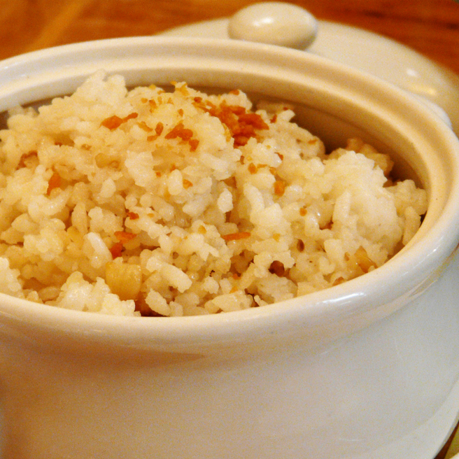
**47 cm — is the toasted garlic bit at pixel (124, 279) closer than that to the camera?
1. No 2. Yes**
2

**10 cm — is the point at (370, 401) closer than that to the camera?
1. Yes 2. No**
2

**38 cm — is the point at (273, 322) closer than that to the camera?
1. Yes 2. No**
1

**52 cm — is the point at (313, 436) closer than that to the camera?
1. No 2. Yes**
2

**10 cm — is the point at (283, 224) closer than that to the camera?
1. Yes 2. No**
2

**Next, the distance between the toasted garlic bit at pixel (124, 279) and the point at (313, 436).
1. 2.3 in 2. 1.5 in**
1

